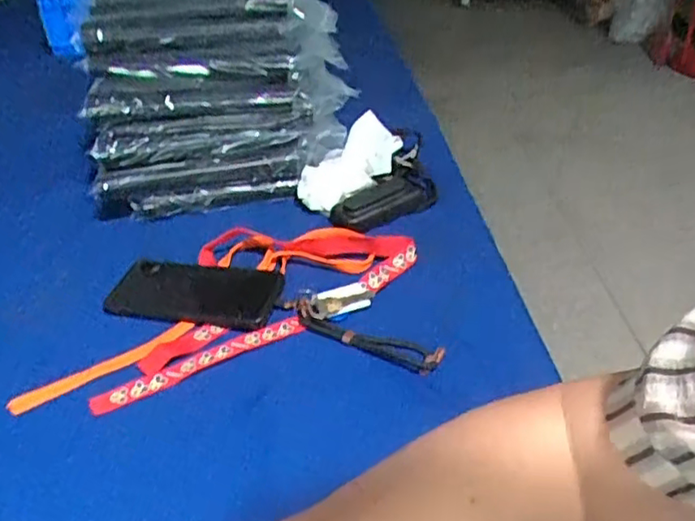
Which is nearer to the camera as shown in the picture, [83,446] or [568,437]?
[568,437]

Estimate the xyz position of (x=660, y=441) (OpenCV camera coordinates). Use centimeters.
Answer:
(14.4, 8.4, 28.9)

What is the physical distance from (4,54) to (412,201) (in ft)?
1.594

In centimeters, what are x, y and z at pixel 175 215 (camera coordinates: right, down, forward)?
(-20.8, -5.5, 75.8)

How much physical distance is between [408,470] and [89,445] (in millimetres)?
296

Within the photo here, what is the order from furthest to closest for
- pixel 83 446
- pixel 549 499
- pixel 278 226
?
pixel 278 226, pixel 83 446, pixel 549 499

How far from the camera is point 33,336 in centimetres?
57.5

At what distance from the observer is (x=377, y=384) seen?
0.532m

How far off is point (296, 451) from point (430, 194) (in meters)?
0.368

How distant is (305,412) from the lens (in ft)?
1.737

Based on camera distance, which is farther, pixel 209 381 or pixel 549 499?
pixel 209 381

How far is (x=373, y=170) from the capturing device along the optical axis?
2.477ft

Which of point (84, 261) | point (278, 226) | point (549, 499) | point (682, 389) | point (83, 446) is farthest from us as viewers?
point (278, 226)

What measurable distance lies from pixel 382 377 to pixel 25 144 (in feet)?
1.516

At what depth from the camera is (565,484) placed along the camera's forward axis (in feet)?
1.101

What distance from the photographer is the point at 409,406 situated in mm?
531

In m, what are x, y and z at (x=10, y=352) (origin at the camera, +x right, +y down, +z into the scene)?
(-0.300, 0.082, 0.556)

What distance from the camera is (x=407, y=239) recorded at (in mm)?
679

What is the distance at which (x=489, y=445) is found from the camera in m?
0.347

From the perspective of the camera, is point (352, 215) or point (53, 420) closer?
point (53, 420)

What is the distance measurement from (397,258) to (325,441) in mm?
214

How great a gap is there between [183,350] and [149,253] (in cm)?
22.9

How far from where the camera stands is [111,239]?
0.720m
